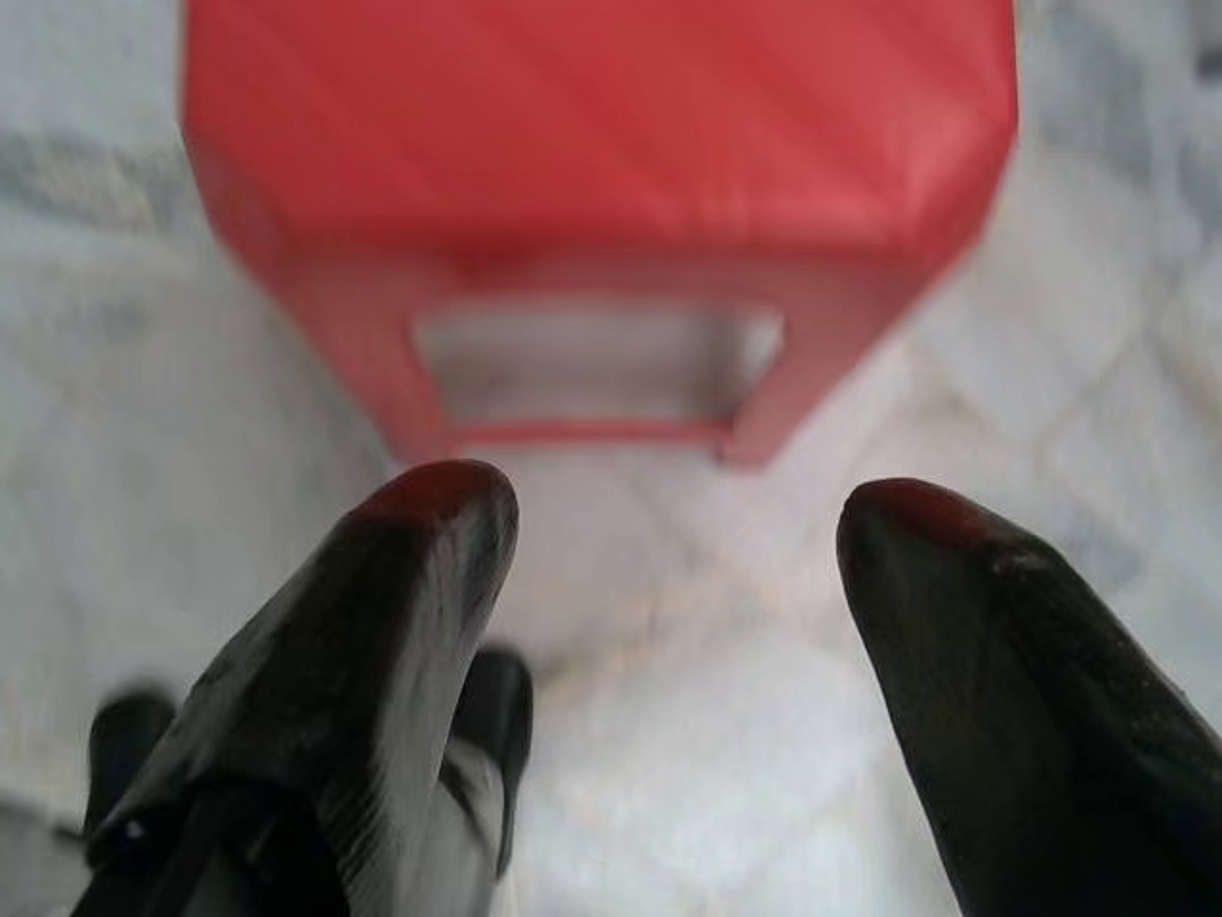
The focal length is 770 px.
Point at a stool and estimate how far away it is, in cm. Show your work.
Pixel: (405, 161)
Edge pixels: (218, 232), (976, 232)
Apparent span = 976 − 218 = 758 px
Physical span ≈ 25.0 cm
Distance = focal length × physical span / apparent span = 770 × 25.0 / 758 = 25.4 cm
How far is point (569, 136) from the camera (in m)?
0.234
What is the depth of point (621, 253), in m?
0.233
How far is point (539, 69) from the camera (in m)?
0.236
